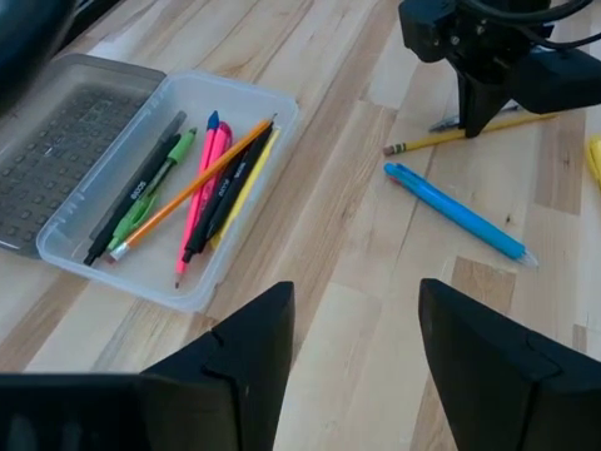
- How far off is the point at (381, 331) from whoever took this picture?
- 0.289 metres
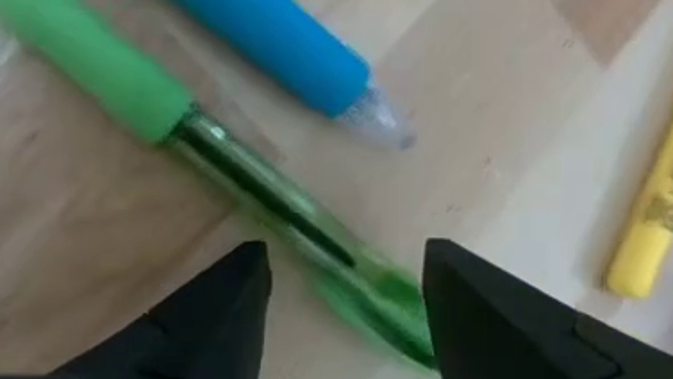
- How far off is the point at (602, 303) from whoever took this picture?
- 0.122 metres
